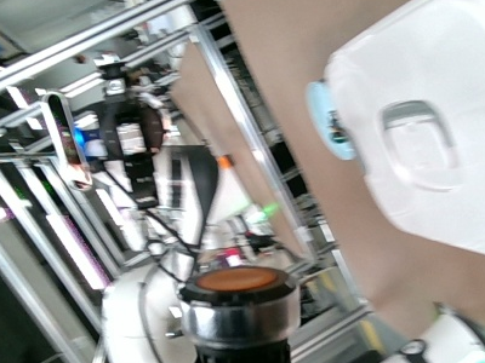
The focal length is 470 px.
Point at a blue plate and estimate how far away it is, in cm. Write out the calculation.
Position in the image: (318, 105)
Endpoints: (311, 84), (343, 158)
Apparent span = √((343 − 311)² + (158 − 84)²) = 81 px
Real span ≈ 18.0 cm
Distance = focal length × real span ÷ apparent span = 470 × 18.0 ÷ 81 = 104.4 cm
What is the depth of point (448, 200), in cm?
45.9
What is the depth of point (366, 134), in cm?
55.3
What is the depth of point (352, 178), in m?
1.144
